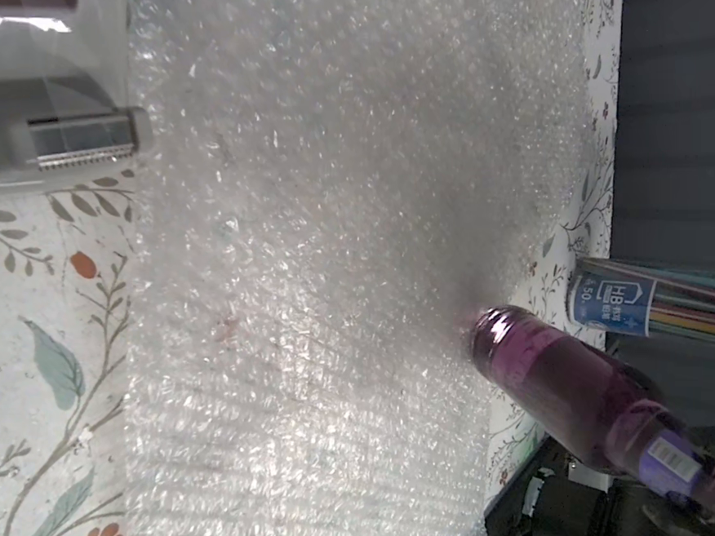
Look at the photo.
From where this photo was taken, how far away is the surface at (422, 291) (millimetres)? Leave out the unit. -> 341
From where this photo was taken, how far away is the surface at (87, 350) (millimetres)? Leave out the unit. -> 178
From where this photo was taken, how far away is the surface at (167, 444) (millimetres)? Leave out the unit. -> 204
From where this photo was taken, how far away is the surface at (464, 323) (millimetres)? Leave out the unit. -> 389
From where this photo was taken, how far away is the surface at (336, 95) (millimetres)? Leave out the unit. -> 266
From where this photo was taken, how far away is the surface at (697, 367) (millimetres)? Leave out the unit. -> 699
